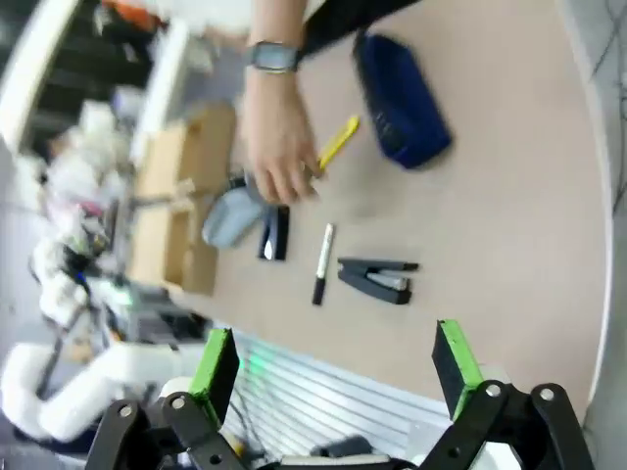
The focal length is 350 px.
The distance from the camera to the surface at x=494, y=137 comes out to 14.9 inches.
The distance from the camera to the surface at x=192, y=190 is 34.5 inches.
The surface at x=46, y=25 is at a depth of 130.9 inches.
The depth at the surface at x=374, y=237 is 20.2 inches.
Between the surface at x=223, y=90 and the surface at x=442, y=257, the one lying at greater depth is the surface at x=223, y=90.
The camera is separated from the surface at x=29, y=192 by 175.3 inches.
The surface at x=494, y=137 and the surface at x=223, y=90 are 111.2 inches apart.
